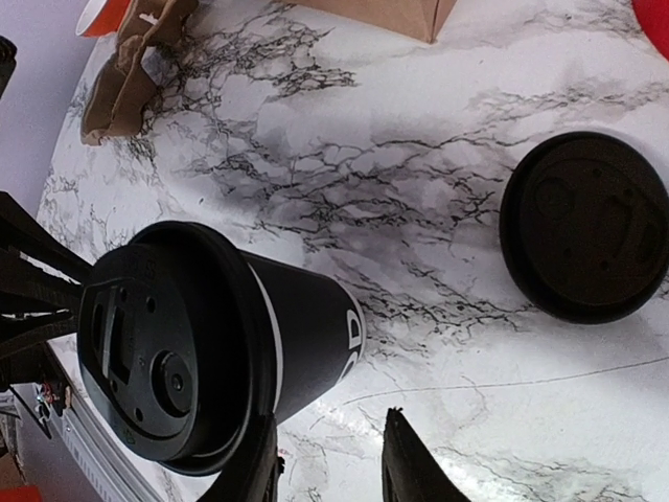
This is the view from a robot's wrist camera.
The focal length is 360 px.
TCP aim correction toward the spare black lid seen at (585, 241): right by 10.7 centimetres, then up by 3.6 centimetres
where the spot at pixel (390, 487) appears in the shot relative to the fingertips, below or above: below
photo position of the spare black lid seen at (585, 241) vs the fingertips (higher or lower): higher
